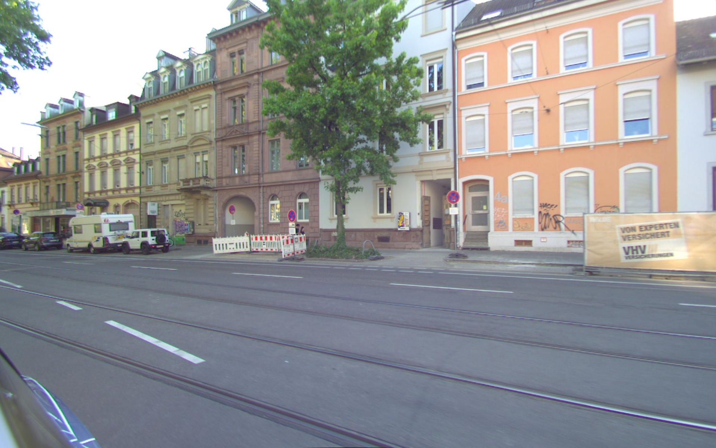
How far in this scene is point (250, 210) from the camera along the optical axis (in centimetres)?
3244

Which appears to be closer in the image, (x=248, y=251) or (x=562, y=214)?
(x=562, y=214)

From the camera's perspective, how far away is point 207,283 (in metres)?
10.6

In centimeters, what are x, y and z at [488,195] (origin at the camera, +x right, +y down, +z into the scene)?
(743, -147, 2031)

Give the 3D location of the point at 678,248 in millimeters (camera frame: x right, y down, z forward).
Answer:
(9450, 712, 10788)

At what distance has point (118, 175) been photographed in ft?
122

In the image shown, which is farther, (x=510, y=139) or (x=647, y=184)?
(x=510, y=139)

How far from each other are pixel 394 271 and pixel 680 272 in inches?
368

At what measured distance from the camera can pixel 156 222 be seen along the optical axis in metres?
33.8

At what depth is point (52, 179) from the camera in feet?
146

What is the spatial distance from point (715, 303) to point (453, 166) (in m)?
13.8

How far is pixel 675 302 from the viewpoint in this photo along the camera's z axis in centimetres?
715

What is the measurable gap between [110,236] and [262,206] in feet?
36.4

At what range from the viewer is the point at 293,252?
1980cm

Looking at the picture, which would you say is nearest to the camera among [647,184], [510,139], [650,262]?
[650,262]

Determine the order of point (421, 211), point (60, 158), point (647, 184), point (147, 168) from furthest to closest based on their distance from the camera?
1. point (60, 158)
2. point (147, 168)
3. point (421, 211)
4. point (647, 184)

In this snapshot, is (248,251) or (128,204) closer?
(248,251)

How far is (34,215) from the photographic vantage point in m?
42.7

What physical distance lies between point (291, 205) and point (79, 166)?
30.8m

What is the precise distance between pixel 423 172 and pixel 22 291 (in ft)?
57.6

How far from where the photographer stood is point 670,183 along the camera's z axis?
15.7 metres

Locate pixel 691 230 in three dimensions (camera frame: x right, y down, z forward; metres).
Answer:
(9.72, 0.22, 10.66)

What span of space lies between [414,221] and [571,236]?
785cm
